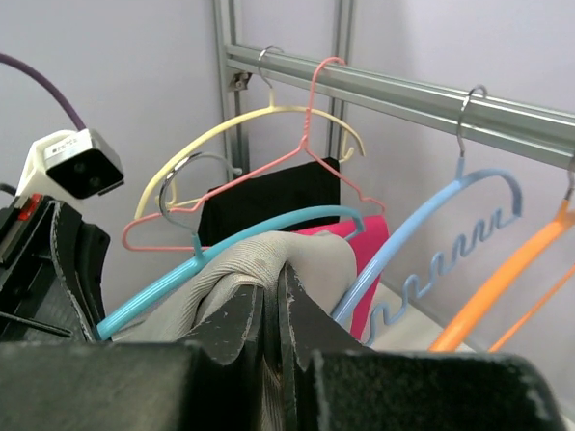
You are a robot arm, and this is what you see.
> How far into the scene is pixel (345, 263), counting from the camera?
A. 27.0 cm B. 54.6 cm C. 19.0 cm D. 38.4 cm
C. 19.0 cm
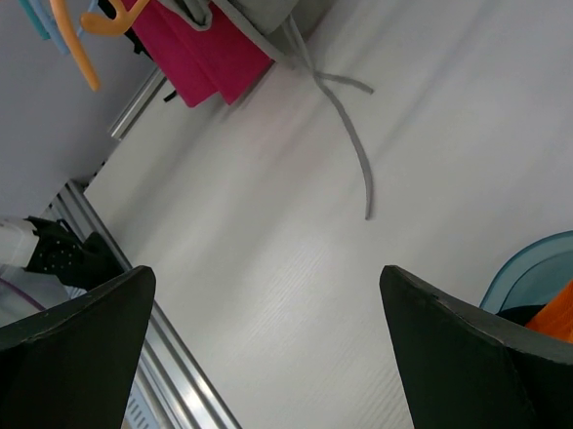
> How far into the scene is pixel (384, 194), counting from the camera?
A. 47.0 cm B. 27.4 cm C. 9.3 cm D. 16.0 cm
A. 47.0 cm
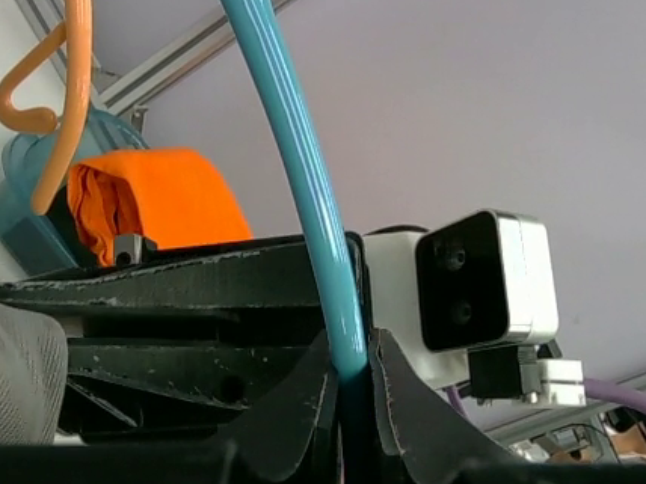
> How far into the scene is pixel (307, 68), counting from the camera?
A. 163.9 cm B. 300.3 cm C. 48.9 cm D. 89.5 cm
D. 89.5 cm
